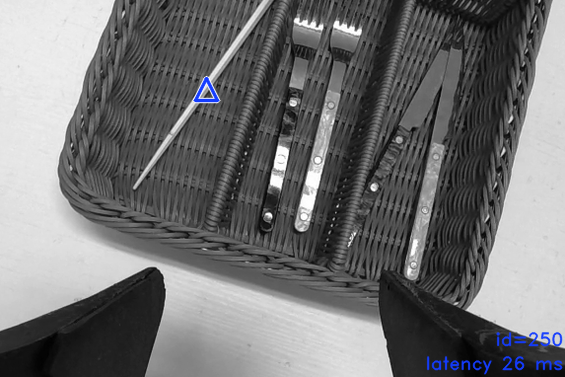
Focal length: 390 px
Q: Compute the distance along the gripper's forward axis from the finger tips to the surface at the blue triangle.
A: 19.8 cm
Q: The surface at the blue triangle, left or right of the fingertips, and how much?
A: 5.6 cm left
